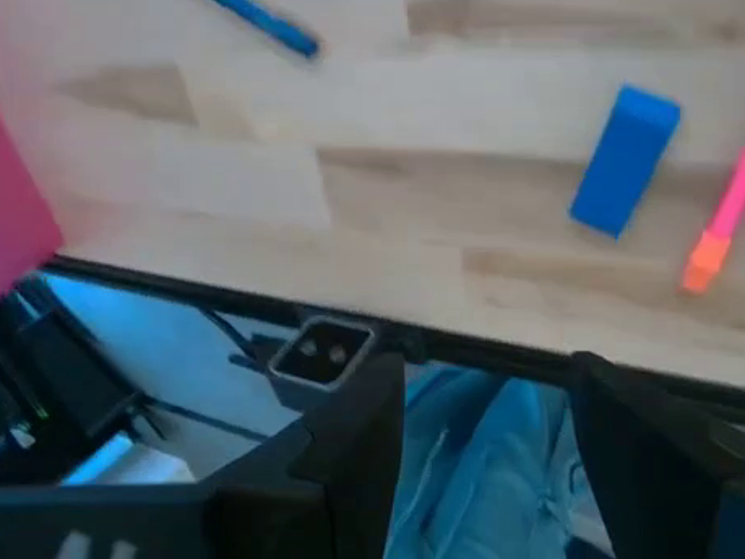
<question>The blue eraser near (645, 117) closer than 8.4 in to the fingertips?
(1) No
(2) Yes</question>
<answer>(2)</answer>
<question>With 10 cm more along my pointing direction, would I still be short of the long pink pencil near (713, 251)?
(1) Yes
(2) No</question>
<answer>(2)</answer>
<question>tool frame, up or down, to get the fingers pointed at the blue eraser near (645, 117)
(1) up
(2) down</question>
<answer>(1)</answer>
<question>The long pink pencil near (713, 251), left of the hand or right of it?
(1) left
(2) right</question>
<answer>(2)</answer>
